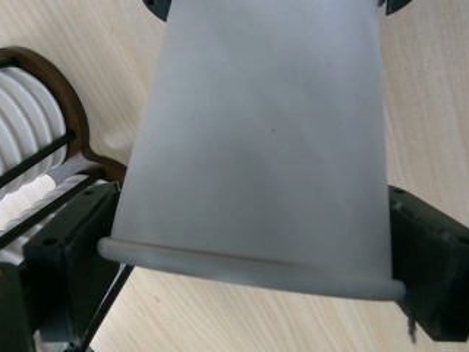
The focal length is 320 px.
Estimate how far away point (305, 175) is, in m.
0.061
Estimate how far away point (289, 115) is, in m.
0.064
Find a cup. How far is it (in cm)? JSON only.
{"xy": [261, 147], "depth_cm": 6.3}
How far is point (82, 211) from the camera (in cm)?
7.7
